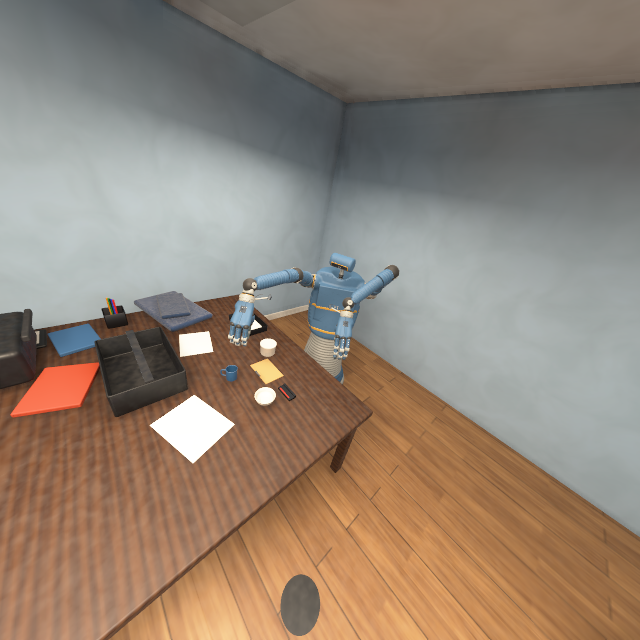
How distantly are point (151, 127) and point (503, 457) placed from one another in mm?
4274

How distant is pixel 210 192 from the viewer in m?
2.35

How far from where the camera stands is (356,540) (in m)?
1.57

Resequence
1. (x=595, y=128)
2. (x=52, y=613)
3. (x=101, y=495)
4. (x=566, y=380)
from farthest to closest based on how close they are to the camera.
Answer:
1. (x=566, y=380)
2. (x=595, y=128)
3. (x=101, y=495)
4. (x=52, y=613)

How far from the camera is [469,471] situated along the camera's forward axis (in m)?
2.13

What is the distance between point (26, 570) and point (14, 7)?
268.6 centimetres

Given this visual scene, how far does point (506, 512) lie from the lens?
1892 millimetres

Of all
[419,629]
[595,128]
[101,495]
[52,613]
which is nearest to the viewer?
[52,613]

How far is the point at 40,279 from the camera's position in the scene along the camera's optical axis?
6.080ft

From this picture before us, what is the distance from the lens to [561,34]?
1217mm

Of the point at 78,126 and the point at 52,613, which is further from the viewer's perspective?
the point at 78,126

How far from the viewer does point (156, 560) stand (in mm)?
844

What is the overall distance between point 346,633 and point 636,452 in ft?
8.03

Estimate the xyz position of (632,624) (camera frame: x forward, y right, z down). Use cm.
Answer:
(146.2, 193.5, 188.6)

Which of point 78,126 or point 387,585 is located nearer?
point 387,585

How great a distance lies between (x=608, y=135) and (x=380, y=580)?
10.555ft

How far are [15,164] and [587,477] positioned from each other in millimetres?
4949

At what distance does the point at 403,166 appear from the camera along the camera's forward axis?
2560 millimetres

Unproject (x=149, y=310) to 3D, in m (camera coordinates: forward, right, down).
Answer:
(2.035, -1.469, -0.082)

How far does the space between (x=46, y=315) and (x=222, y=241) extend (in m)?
1.61

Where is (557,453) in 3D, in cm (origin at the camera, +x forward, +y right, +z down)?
(217.0, 218.2, 122.7)

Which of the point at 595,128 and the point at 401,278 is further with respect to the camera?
the point at 401,278

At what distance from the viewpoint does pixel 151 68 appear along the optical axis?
172.1cm
